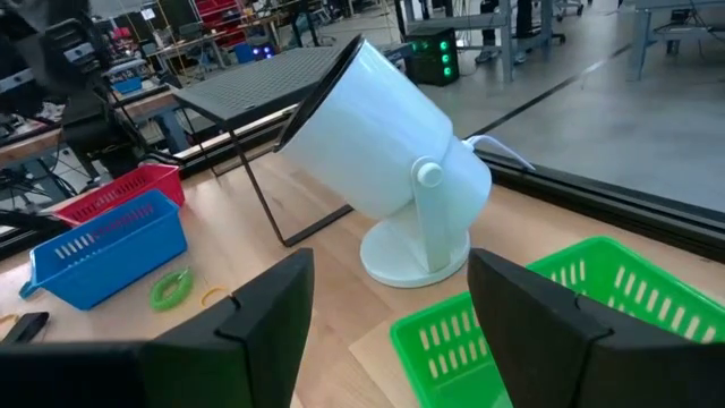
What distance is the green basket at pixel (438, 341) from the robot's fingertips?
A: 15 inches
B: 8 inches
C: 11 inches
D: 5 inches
D
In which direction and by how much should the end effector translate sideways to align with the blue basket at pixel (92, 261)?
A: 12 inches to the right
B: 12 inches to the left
B
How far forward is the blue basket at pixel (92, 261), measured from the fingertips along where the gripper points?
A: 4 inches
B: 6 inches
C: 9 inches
C
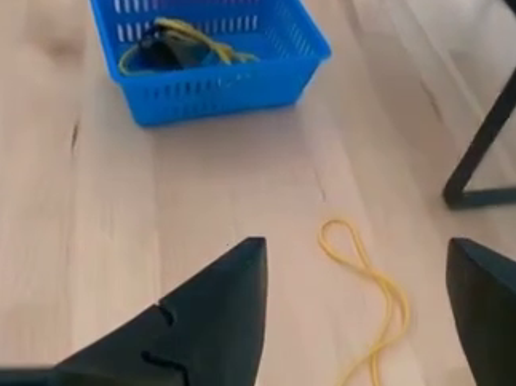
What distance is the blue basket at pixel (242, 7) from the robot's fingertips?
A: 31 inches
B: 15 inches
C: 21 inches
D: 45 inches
B
